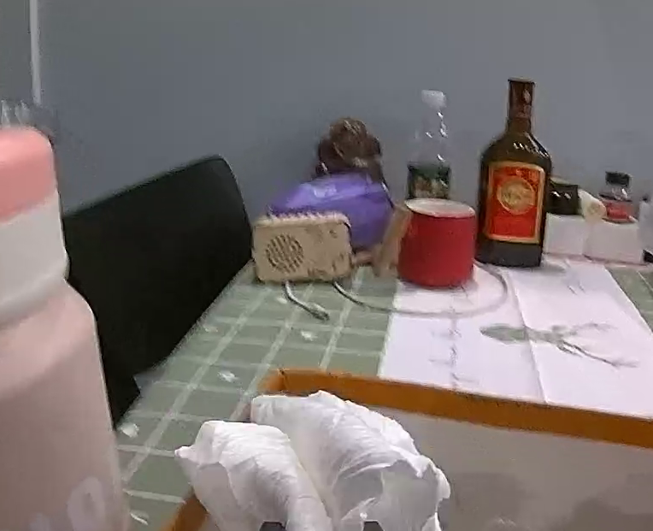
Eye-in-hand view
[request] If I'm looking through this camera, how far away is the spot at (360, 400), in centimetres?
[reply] Maybe 27.1 centimetres.
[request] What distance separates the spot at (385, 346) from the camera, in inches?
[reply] Its depth is about 22.6 inches.
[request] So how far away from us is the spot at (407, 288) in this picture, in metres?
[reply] Approximately 0.720 metres.
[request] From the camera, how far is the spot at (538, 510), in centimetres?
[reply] I'd estimate 26.3 centimetres.
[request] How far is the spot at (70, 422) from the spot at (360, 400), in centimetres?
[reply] About 15.6 centimetres, straight-line.
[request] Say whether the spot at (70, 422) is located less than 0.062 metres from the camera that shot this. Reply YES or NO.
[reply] NO
